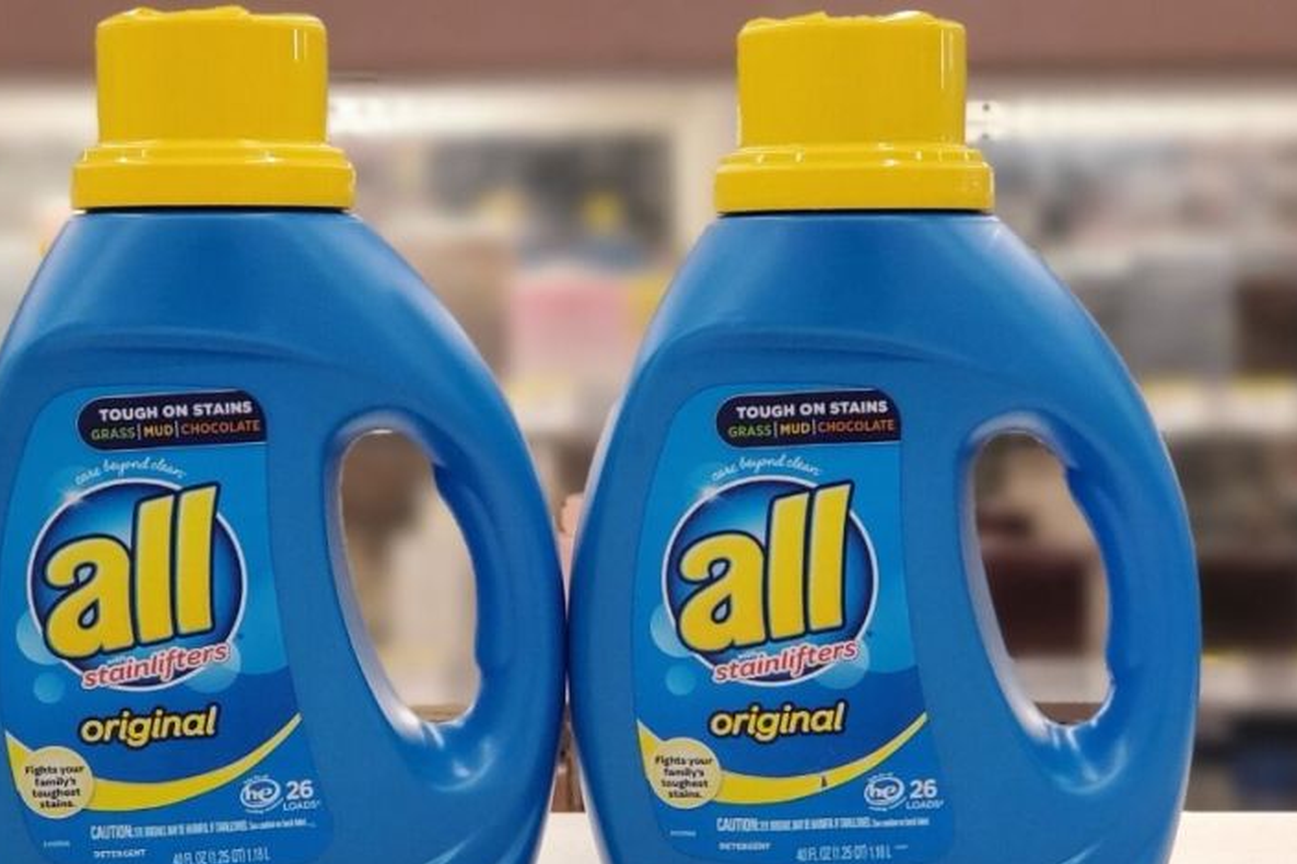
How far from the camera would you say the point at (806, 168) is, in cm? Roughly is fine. 89cm
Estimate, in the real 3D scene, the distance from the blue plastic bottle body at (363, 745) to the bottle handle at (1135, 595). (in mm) 198mm
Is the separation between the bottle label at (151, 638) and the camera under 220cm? yes
